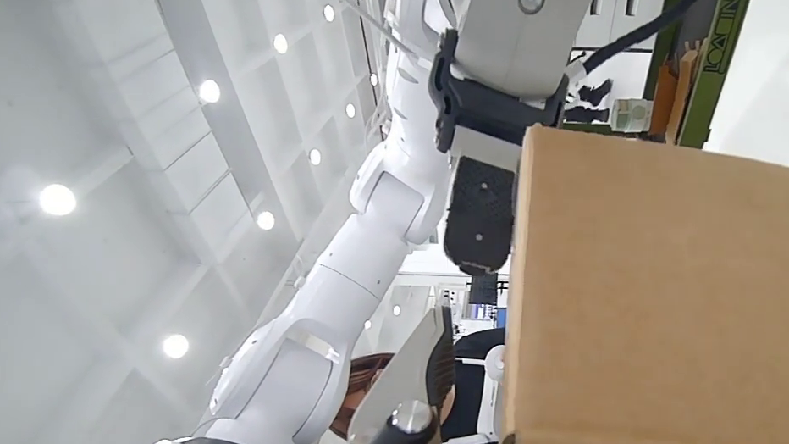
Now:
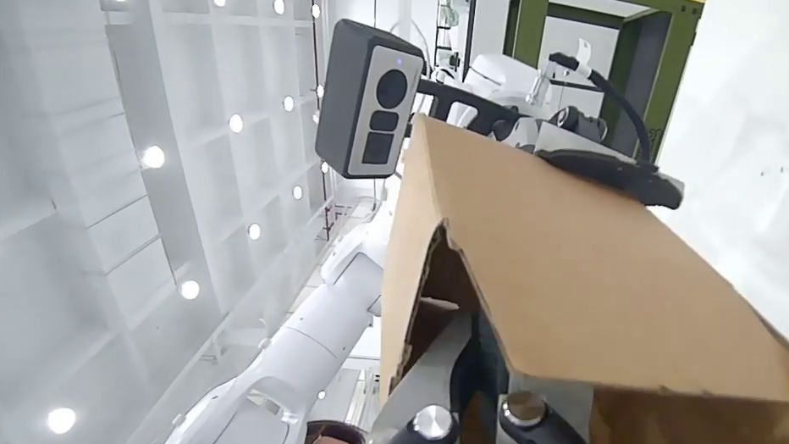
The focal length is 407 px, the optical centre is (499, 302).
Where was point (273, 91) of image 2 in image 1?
[312, 1]
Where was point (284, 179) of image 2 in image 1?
[336, 97]
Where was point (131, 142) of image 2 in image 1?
[186, 79]
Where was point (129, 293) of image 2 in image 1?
[214, 228]
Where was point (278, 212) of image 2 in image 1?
[335, 133]
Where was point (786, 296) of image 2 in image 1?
out of view
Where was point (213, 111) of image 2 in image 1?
[257, 33]
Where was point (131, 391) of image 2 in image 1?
[231, 316]
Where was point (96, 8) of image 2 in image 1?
out of view
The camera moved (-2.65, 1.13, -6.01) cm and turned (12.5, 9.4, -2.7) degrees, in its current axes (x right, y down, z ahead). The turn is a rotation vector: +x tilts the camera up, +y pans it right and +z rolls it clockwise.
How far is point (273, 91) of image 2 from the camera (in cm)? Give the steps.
Match in image 1: (312, 1)
Lens distortion: too large to triangulate
Depth by eye ≈ 491.4 cm
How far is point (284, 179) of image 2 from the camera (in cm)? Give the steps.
Match in image 1: (336, 97)
Lens distortion: small
With the camera's turn undone = (336, 97) rotated by (-12.5, -9.4, 2.7) degrees = (279, 179)
Disparity in x = 279 - 284 = -5 px, too small to triangulate
Depth by eye ≈ 535.6 cm
